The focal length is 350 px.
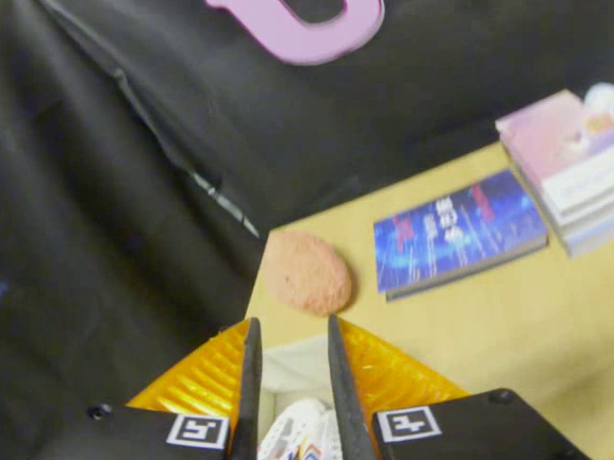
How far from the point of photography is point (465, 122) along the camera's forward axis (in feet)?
2.206

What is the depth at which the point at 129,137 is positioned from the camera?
713 millimetres

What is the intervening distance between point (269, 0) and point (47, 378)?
0.906m

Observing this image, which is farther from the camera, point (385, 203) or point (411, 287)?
point (385, 203)

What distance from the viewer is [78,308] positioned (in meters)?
0.537

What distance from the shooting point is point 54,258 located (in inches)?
20.66

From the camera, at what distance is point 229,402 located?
0.288ft

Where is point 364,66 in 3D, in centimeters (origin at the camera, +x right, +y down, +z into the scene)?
(11.8, -36.9, 61.5)

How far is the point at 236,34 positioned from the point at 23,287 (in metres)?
0.700

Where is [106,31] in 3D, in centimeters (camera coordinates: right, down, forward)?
(-47.3, -52.2, 59.1)

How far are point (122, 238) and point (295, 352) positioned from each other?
509 millimetres

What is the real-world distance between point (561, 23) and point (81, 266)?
1.079 meters

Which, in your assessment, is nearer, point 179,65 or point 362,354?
point 362,354

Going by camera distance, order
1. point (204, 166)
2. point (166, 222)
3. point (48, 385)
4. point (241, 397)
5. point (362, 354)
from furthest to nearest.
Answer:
point (204, 166) → point (166, 222) → point (48, 385) → point (362, 354) → point (241, 397)

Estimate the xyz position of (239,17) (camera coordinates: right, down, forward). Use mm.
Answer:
(-131, -479, 560)

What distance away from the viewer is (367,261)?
1.985 ft

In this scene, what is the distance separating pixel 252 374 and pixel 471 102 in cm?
72.8

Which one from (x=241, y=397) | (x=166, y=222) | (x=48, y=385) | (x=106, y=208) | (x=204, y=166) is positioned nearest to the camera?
(x=241, y=397)

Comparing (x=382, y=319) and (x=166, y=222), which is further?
(x=166, y=222)

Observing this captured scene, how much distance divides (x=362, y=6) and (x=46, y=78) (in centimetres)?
71.2

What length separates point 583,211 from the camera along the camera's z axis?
1.083ft

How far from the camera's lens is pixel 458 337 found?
40.8 cm

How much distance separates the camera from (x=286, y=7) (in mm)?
533
